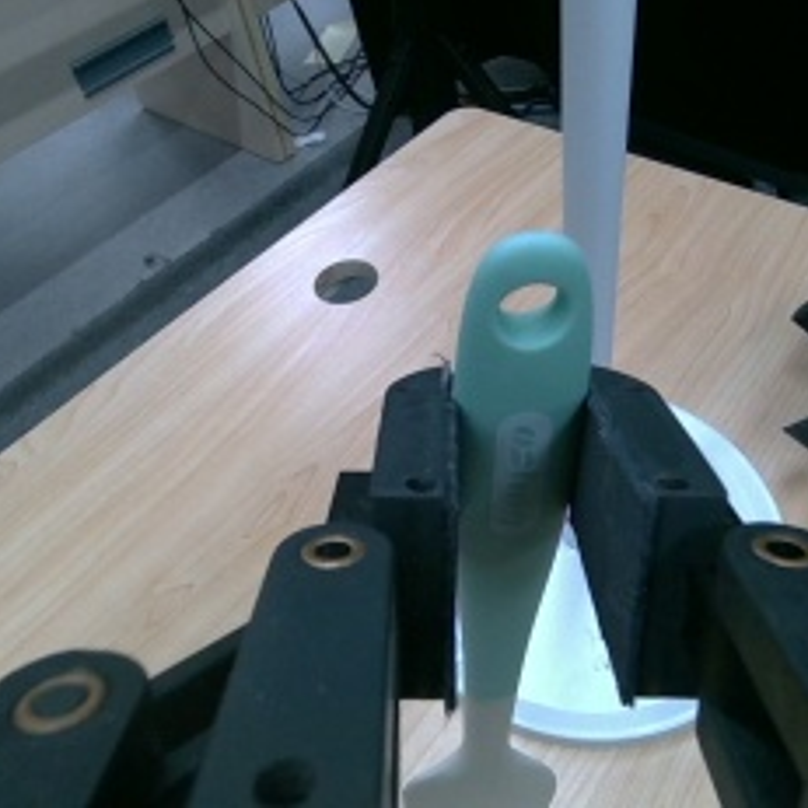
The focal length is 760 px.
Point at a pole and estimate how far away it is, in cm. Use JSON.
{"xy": [599, 141], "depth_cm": 21.7}
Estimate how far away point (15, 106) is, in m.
1.34
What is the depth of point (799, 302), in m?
0.51
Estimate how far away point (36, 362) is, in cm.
148.2
